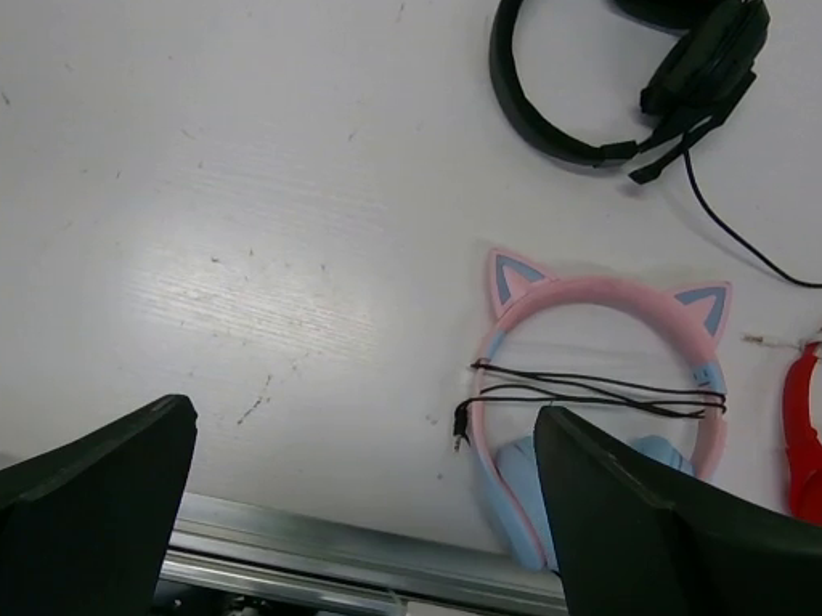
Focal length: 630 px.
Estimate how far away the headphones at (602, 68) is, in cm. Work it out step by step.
Real span ≈ 17.2 cm
Endpoints: (490, 68), (752, 68)
Span in pixels = 752 − 490 = 262 px
Distance from the camera = focal length × real span ÷ span in pixels = 630 × 17.2 ÷ 262 = 41.4 cm
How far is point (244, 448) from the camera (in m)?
0.438
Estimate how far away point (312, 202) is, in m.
0.449
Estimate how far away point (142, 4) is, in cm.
44.5
